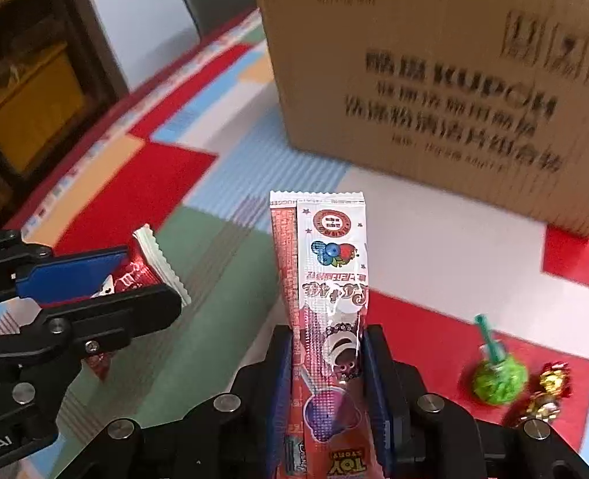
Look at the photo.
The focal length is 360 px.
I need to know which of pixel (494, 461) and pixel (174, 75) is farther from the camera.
Pixel (174, 75).
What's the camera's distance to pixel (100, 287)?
0.122 m.
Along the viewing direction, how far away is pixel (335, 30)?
0.165 m.
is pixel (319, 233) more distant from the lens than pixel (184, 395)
No.
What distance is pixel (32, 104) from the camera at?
0.752 m.
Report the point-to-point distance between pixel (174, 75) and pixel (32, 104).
0.703 m.
